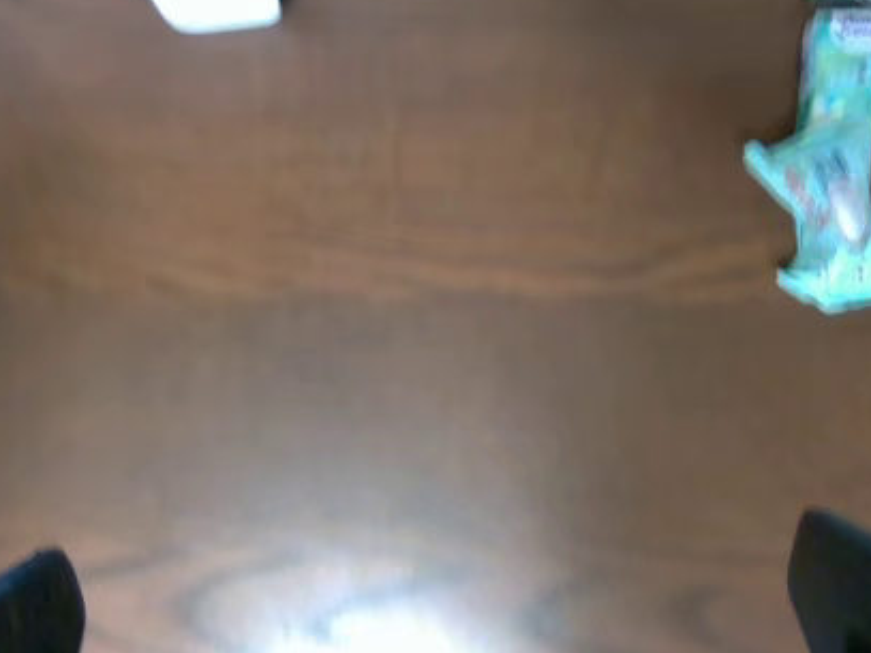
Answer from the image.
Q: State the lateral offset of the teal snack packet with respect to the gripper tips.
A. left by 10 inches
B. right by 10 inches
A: B
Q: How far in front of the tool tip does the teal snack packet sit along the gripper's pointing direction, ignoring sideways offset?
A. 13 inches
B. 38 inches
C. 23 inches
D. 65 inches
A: A
